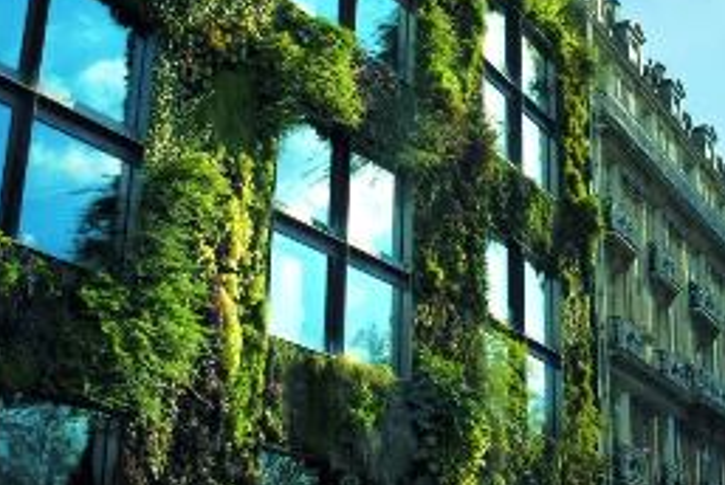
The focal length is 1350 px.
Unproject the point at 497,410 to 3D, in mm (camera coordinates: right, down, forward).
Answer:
(2491, 3068, 25046)

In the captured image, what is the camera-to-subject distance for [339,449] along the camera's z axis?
69.0 feet

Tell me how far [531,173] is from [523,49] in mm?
2880

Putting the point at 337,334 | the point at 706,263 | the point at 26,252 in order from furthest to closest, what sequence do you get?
the point at 706,263
the point at 337,334
the point at 26,252

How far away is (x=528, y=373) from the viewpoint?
94.5ft

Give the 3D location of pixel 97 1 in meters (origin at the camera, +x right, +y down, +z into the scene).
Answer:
(-3.35, -3.09, 17.70)

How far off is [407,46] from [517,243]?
554cm

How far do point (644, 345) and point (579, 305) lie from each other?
32.1 ft

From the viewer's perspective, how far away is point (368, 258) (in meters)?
22.9

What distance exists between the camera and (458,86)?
2600 cm

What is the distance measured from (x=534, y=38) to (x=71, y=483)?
18.4 meters

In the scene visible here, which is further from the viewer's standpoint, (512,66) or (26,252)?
(512,66)

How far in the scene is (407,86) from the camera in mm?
24684

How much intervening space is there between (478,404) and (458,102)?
5988 mm

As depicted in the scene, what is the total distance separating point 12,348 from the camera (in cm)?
1537

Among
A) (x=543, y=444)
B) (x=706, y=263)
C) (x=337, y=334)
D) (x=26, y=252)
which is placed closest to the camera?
(x=26, y=252)

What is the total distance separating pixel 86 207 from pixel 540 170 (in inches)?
622

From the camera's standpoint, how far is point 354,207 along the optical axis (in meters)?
22.9

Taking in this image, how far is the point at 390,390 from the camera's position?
73.8 ft

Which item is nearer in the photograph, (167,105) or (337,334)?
(167,105)

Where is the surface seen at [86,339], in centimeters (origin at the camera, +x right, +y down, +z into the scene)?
(-308, 108, 1611)

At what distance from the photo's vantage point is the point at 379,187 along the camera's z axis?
2367 centimetres

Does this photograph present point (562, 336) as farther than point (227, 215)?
Yes
